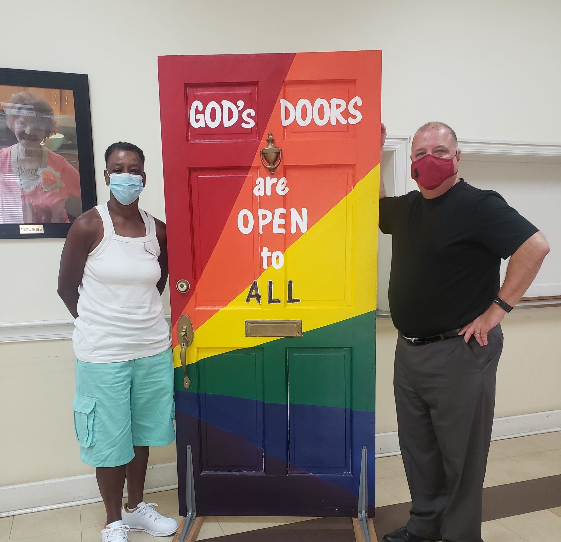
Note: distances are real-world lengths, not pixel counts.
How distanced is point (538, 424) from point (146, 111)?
3.26 meters

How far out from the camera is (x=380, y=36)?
7.54 feet

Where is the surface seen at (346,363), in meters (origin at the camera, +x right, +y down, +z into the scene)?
(0.30, 0.42, 1.84)

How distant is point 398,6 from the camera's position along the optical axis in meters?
2.30

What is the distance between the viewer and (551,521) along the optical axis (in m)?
1.96

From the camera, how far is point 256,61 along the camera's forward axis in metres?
1.67

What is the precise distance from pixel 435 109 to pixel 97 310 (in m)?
2.15

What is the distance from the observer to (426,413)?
1725 millimetres

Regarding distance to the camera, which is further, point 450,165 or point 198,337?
point 198,337

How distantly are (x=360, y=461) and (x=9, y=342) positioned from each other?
5.98 ft

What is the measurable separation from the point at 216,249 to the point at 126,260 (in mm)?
374

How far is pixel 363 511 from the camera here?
6.15 ft

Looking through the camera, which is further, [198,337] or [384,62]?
[384,62]

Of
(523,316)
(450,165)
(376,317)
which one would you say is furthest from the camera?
(523,316)

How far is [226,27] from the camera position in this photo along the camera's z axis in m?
2.12

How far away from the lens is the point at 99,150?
207 centimetres

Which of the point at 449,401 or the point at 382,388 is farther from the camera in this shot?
the point at 382,388

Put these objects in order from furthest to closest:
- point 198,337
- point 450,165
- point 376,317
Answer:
point 376,317 > point 198,337 > point 450,165

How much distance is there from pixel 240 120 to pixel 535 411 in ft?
9.32

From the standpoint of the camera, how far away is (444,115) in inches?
95.7

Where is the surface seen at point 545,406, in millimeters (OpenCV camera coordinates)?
(1901, 975, 2910)

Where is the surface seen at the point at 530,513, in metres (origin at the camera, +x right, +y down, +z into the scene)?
(1.24, 1.21, 2.02)

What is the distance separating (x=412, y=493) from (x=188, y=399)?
42.6 inches
